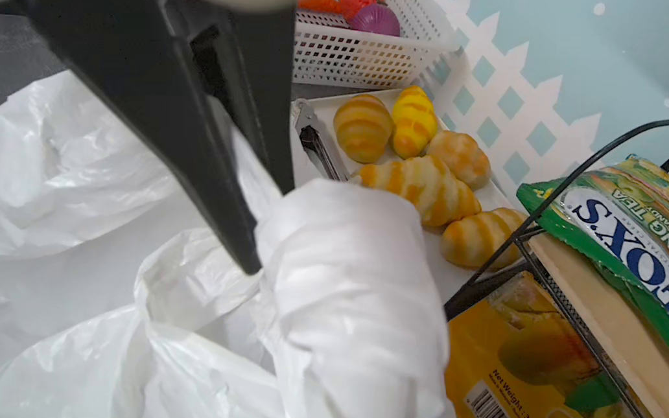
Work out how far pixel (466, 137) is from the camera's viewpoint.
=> About 51.6 cm
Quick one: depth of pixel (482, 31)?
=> About 54.8 cm
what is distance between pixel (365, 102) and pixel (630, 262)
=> About 32.3 cm
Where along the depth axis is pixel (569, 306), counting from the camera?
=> About 26.4 cm
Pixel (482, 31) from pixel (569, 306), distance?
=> About 40.2 cm
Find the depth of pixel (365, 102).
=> About 50.1 cm
